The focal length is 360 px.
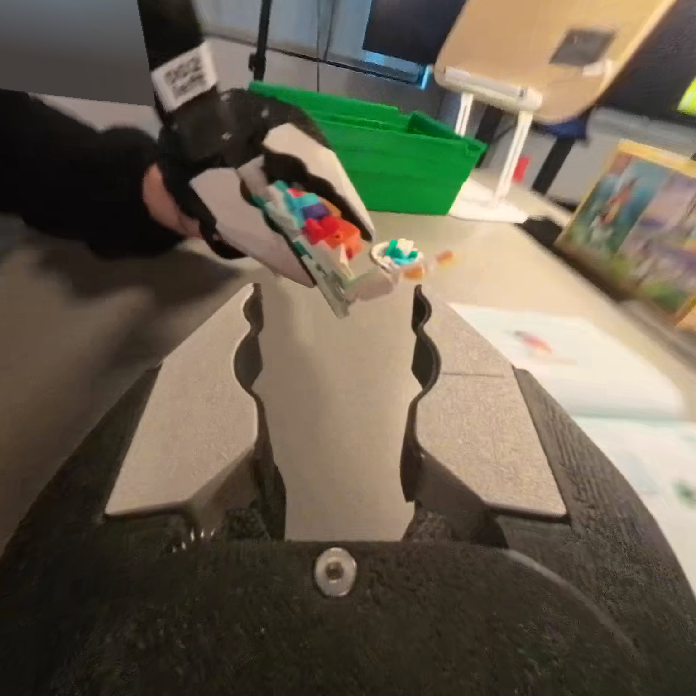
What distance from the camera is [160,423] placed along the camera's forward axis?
7.8cm

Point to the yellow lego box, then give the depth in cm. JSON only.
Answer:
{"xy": [666, 232], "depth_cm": 40.4}

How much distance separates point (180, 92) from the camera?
0.703 feet

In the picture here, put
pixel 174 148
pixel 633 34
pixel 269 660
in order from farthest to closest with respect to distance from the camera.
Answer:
1. pixel 633 34
2. pixel 174 148
3. pixel 269 660

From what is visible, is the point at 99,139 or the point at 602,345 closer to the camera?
the point at 99,139

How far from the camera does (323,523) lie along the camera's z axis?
177mm

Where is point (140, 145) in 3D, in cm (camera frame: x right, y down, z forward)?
(-16.1, -15.8, 26.7)

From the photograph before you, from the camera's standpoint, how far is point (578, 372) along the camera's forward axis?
0.281 m

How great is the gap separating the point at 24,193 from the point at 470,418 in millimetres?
349

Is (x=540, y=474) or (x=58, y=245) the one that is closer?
(x=540, y=474)

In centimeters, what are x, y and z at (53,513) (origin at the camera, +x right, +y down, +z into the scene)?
(-4.9, 2.7, 6.2)

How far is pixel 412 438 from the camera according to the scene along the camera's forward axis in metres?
0.076

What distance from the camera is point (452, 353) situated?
0.098m

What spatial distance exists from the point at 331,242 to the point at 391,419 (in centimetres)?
11.7

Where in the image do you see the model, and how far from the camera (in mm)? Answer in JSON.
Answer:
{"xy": [323, 237], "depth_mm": 168}

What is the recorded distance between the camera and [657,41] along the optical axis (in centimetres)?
136.2

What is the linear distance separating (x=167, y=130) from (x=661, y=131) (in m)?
4.544

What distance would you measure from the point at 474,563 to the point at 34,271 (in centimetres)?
33.3

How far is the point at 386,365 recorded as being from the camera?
0.266m
